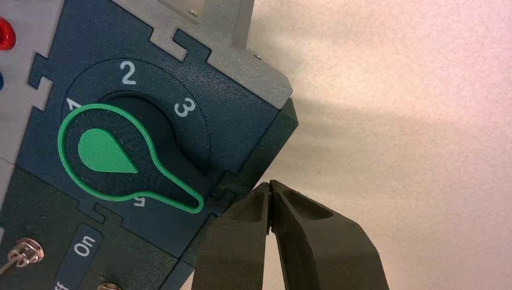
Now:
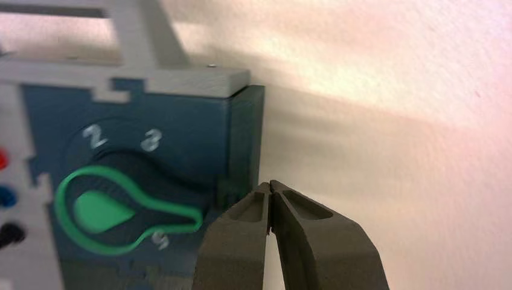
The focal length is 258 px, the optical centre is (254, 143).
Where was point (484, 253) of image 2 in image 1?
[458, 158]
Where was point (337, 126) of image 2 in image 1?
[283, 29]
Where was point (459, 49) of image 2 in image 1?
out of view
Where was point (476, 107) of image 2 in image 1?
out of view
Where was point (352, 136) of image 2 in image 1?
[301, 39]
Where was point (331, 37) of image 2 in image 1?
out of view
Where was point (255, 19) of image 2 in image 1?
out of view
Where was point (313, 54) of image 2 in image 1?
out of view
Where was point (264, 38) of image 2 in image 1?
out of view
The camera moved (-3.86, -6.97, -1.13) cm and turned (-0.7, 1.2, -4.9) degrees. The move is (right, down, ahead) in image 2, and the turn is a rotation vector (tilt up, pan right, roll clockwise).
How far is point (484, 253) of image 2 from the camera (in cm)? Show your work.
Match in image 1: (458, 158)
Lens distortion: small
Without the rotation = (458, 158) rotated by (0.7, -1.2, 4.9) degrees = (447, 171)
Parallax in y = 171 - 253 = -82 px
Pixels from centre = 171 - 143 = 28 px
Depth = (focal length × move down - pixels from centre × move ahead) / parallax = (258 × (-6.97) - 28 × (-1.13)) / (-82) = (-1798.26 - (-31.64)) / (-82) = -1766.62 / (-82) = 21.5 cm
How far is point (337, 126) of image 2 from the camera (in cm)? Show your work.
Match in image 1: (283, 29)
Lens distortion: small
Without the rotation = (283, 29) rotated by (0.7, -1.2, 4.9) degrees = (287, 28)
Parallax in y = 28 - 126 = -98 px
Pixels from centre = 28 - 143 = -115 px
Depth = (focal length × move down - pixels from centre × move ahead) / parallax = (258 × (-6.97) - (-115) × (-1.13)) / (-98) = (-1798.26 - 129.95) / (-98) = -1928.21 / (-98) = 19.7 cm
